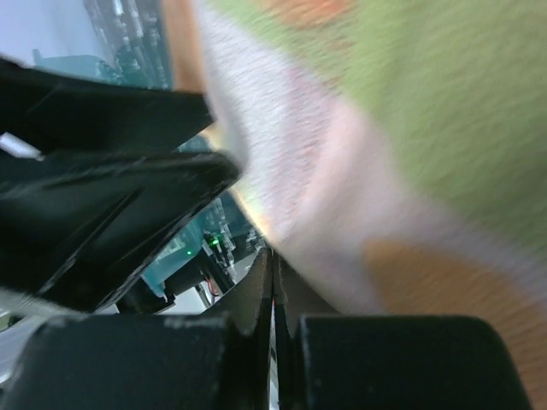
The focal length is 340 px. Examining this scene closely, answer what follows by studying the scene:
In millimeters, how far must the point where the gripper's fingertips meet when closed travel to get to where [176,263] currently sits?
384

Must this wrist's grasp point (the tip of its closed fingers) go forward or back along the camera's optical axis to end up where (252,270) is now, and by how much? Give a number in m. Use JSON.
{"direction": "back", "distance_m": 0.038}

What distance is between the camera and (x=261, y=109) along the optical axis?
0.103 m

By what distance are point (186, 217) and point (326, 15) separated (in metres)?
0.088

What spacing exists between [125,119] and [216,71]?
0.055 m

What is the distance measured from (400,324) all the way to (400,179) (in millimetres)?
42

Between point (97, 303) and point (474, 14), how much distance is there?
0.465 feet

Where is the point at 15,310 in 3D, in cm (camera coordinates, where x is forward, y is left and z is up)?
(11.9, 9.4, -3.7)

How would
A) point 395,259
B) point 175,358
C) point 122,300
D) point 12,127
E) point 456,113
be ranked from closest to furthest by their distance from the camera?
point 175,358, point 456,113, point 395,259, point 12,127, point 122,300

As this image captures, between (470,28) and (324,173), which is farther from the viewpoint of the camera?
(324,173)

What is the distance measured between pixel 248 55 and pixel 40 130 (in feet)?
0.332

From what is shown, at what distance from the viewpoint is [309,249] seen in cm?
10.6

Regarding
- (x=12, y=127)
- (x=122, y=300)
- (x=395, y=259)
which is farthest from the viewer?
(x=122, y=300)

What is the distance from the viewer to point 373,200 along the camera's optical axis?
0.076 m

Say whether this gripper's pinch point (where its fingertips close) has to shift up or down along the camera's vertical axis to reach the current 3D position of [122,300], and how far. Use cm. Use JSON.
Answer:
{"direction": "down", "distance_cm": 10.4}

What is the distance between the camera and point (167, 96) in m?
0.147

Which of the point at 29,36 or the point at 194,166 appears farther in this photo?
the point at 29,36

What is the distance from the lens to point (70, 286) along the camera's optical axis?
125 mm

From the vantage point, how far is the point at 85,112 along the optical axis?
5.55 inches

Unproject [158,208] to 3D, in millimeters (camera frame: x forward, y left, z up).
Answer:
(124, 44, 0)

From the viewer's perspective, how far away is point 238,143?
0.418 feet

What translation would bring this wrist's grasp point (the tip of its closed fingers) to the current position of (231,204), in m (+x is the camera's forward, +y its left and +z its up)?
(0.095, 0.032, 0.022)

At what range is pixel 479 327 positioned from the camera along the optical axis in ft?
0.109

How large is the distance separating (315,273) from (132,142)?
0.353 ft

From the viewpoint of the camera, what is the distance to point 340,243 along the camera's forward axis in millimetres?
92

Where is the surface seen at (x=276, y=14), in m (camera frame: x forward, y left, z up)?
(0.083, 0.000, 0.049)

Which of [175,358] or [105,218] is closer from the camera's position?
[175,358]
